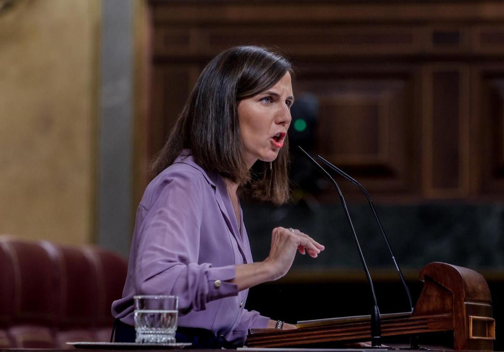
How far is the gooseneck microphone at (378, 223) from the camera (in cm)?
809.9
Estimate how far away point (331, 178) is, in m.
7.861
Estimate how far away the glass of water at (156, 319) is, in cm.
774.2
